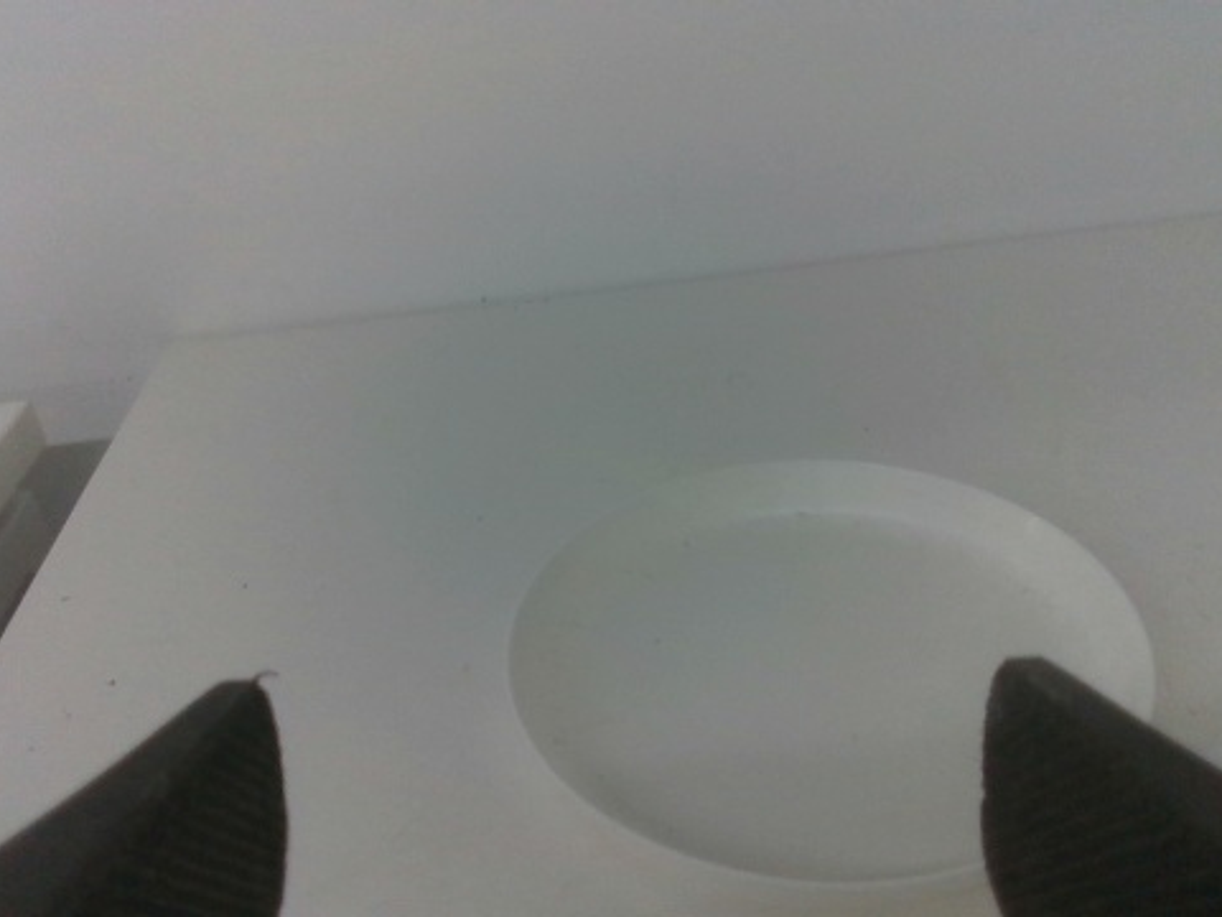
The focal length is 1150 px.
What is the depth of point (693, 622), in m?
0.372
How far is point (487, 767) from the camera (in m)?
0.328
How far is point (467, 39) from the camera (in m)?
0.549
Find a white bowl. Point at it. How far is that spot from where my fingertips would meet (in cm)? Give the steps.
Where the fingertips would meet: at (644, 741), depth ≈ 11.9 cm
White bowl: at (826, 666), depth ≈ 34.8 cm
Forward = object depth - fingertip depth = 34.8 - 11.9 = 22.9 cm
Right of the fingertips ≈ 6.2 cm
Down from the fingertips ≈ 3.2 cm
Straight-line distance = sqrt(forward^2 + right^2 + down^2) = sqrt(22.9^2 + 6.2^2 + 3.2^2) = 23.9 cm
